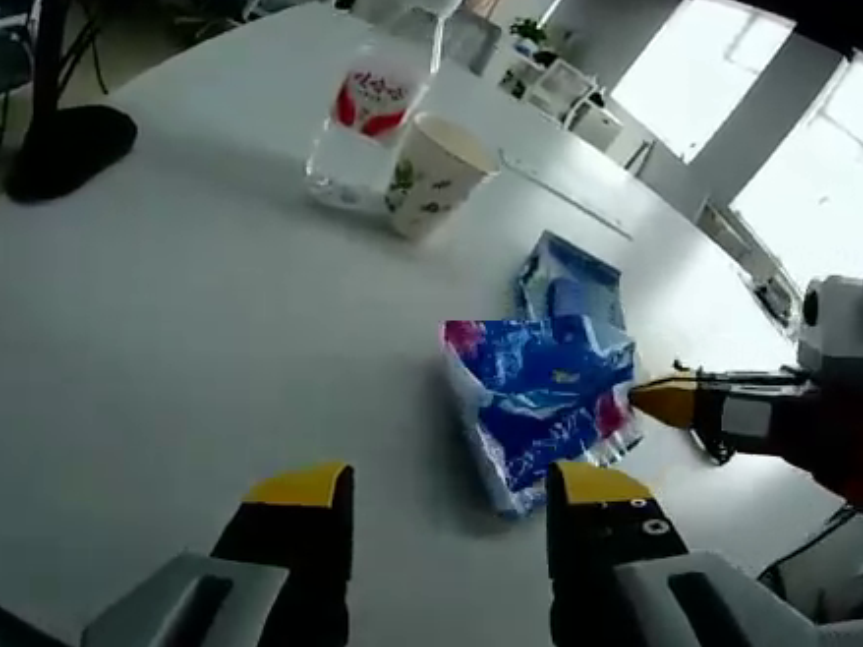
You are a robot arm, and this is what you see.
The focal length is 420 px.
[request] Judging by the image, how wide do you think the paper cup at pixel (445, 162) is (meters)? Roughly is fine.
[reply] 0.06
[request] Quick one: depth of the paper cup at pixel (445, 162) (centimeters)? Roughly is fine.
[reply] 27
